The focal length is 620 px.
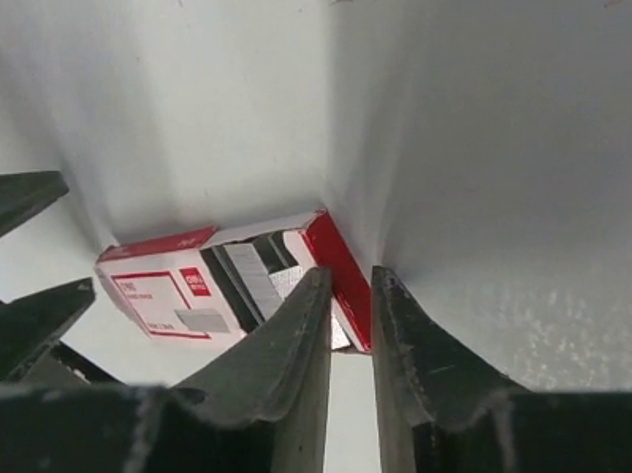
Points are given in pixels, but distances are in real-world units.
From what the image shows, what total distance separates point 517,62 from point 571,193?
26 mm

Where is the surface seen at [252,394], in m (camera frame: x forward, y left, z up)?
(0.075, 0.007, -0.019)

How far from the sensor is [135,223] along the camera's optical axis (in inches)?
8.76

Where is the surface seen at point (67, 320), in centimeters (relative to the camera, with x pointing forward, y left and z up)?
(21.4, 8.3, -2.8)

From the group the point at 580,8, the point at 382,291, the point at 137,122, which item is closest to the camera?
the point at 580,8

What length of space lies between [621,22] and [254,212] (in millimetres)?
109

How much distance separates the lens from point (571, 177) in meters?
0.107

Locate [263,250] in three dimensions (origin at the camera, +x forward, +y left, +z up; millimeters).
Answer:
(163, 13, -4)

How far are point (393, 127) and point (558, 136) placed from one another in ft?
0.112

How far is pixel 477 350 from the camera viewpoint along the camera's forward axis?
0.492ft

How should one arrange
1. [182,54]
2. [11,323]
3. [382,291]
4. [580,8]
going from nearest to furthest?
[580,8] < [382,291] < [182,54] < [11,323]

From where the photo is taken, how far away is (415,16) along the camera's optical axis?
108mm

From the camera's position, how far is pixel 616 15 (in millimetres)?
87

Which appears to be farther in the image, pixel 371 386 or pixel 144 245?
pixel 144 245

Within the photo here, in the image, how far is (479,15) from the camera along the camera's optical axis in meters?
0.100

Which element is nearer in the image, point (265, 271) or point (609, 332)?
point (609, 332)

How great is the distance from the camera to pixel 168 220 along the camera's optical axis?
0.206 m

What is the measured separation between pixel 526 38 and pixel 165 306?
153 mm

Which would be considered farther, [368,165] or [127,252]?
[127,252]

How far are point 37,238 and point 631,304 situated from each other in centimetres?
25.9

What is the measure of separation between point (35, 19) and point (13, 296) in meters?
0.229

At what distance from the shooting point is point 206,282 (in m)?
0.188

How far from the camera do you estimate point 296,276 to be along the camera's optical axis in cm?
15.9
